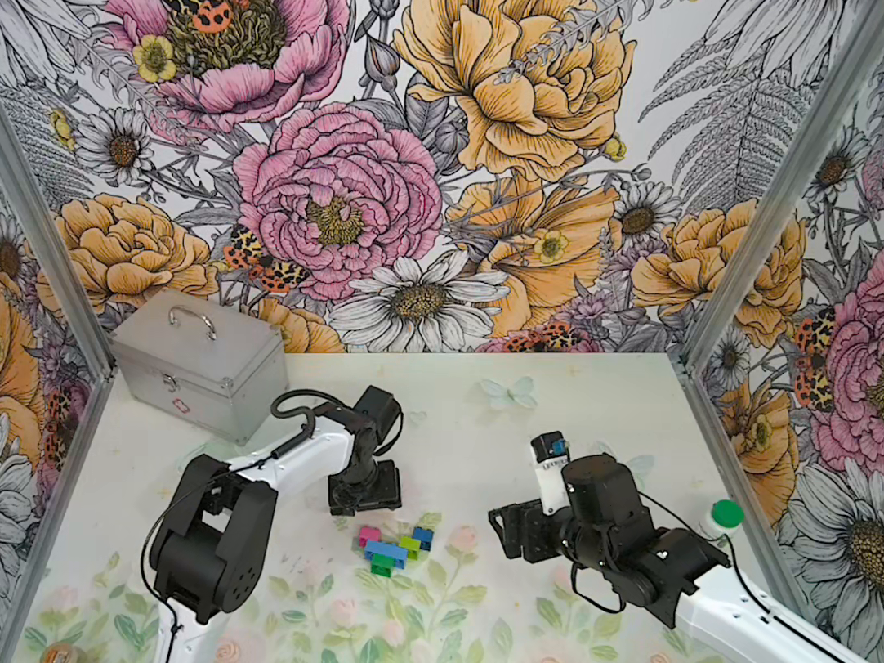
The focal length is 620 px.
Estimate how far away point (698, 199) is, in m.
1.019
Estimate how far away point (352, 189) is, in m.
0.995
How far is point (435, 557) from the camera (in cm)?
96.9
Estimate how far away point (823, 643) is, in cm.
48.4
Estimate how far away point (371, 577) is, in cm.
94.6
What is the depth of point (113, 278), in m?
1.126
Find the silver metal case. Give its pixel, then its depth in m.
(211, 364), 1.024 m
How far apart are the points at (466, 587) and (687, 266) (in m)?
0.702
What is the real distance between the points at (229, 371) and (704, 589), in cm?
74.4
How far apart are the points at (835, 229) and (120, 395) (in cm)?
120.3
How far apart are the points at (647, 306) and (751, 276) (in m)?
0.174
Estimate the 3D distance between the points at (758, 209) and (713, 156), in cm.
14.3
